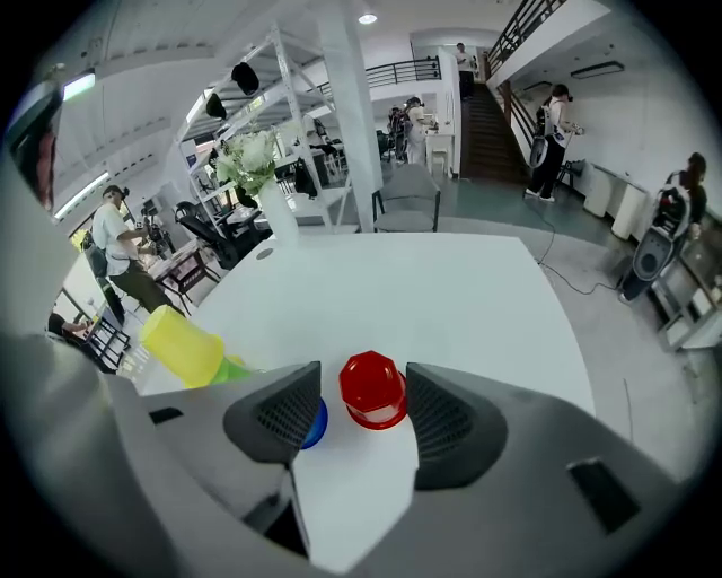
Q: does the green cup at (234, 368) sit further than 310 millimetres away from the lens
(yes/no)
A: No.
Q: If I'm looking through this camera, how far away is the spot at (320, 224)? No need to be exact.
A: 2058 millimetres.
Q: Need the camera-distance difference: the spot at (339, 157) minus the spot at (345, 351). No need to be exact.
A: 4147 millimetres.
Q: Give me the range from the camera to the spot at (298, 244). No need to be exact.
A: 461 millimetres.
